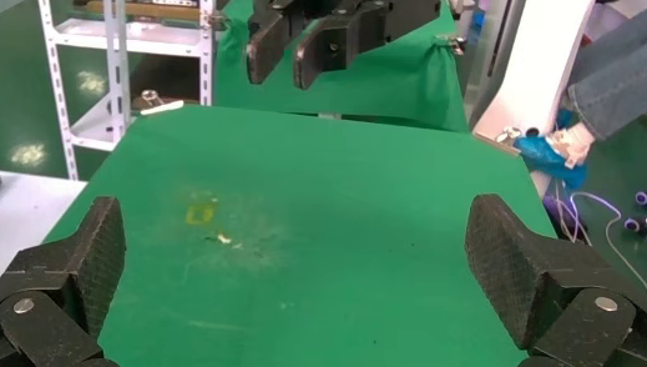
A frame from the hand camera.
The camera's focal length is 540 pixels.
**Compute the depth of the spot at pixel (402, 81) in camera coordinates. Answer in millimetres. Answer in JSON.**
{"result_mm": 1453}

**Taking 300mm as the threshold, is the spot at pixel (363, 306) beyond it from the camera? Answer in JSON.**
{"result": true}

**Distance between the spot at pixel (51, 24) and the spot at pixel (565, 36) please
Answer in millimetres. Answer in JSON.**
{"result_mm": 1730}

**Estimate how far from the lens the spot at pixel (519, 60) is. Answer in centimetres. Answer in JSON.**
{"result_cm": 211}

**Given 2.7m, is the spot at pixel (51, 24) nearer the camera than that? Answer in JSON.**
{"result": true}

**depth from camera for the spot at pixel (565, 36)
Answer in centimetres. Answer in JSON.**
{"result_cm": 203}

